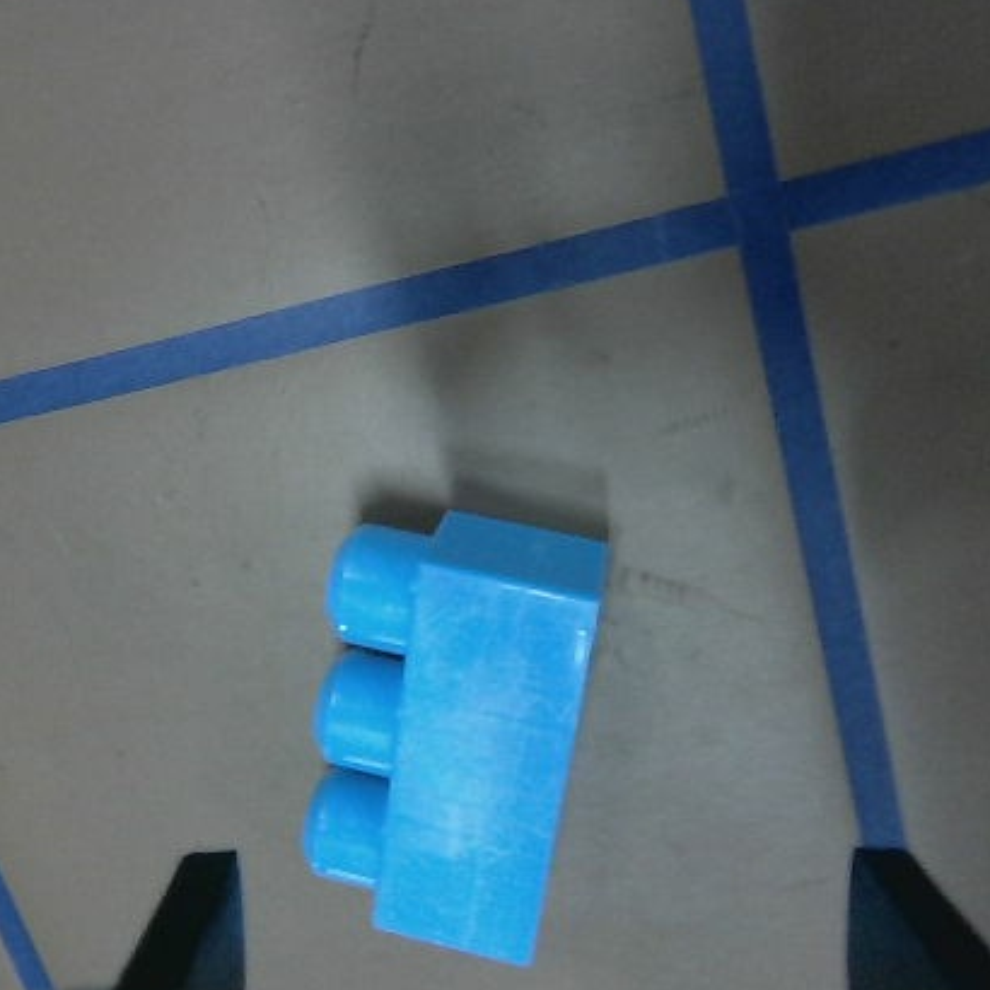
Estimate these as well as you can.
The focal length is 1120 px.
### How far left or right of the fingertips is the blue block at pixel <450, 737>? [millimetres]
left: 16 millimetres

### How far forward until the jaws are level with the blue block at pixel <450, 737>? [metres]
0.077 metres

